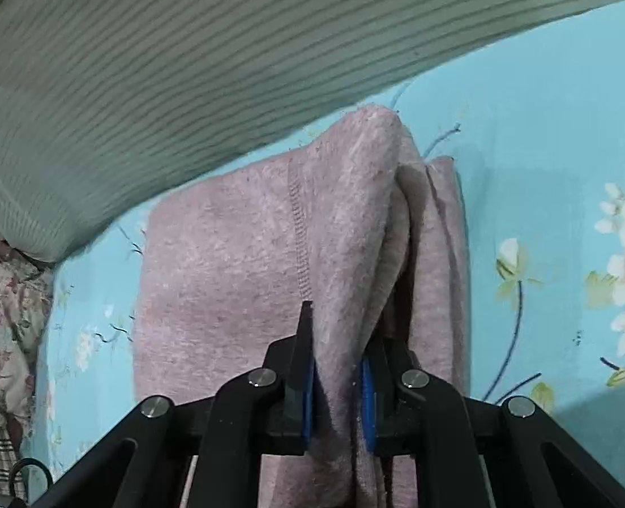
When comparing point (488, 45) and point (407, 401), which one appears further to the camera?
point (488, 45)

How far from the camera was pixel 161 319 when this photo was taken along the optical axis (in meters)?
0.166

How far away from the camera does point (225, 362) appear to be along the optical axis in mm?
144

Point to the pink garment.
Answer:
(226, 256)

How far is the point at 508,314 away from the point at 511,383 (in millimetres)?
27

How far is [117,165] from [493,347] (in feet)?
1.145

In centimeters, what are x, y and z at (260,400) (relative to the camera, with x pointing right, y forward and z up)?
(-1.2, 7.4, -3.3)

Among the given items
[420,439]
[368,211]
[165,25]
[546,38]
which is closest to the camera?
[420,439]

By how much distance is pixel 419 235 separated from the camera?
0.117 meters

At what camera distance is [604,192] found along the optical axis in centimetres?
10.1

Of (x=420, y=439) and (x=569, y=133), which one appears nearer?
(x=420, y=439)

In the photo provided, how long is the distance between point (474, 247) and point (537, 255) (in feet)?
0.092

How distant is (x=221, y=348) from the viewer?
14.5cm

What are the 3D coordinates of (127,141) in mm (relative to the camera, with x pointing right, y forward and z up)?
(-171, 275, 98)

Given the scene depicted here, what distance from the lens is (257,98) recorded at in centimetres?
22.8

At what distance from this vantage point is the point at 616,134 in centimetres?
10.1

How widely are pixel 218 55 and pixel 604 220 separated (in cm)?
23.5

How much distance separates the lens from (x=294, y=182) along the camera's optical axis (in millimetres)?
145

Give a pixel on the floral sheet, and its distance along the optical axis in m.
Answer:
[594, 120], 0.110 m
